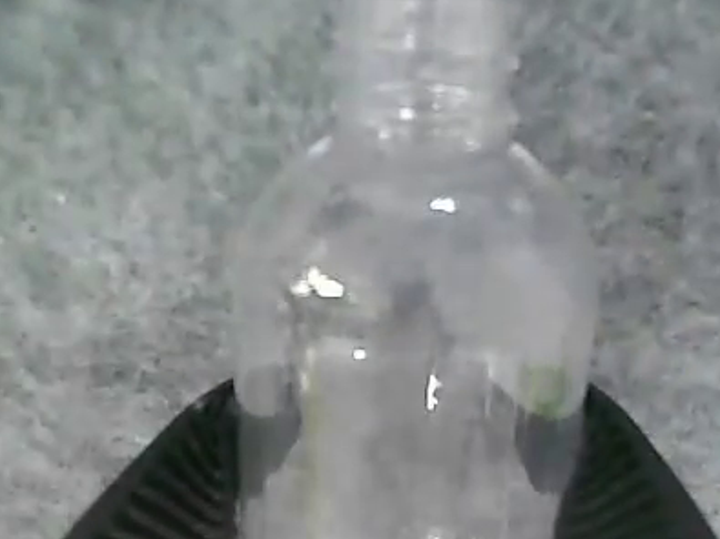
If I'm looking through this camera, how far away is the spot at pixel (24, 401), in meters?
Depth: 0.134 meters.

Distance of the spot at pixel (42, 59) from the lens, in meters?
Approximately 0.115 meters.

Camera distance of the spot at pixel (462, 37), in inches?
About 4.1 inches.

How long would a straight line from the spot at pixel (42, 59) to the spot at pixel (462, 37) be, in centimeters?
Straight line: 5.6 centimeters.

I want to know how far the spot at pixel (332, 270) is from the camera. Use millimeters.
111 millimeters.

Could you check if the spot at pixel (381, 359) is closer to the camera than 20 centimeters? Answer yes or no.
Yes

